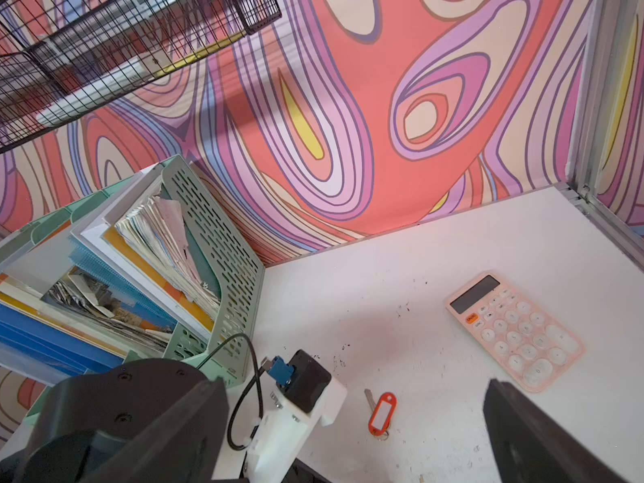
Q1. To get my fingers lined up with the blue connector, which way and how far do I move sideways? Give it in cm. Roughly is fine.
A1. 6 centimeters left

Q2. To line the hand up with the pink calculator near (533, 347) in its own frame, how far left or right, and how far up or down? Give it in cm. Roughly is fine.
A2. 20 centimeters right, 16 centimeters down

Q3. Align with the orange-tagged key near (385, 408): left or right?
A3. right

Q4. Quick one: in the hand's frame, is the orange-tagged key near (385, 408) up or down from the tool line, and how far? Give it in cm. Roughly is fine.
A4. 24 centimeters down

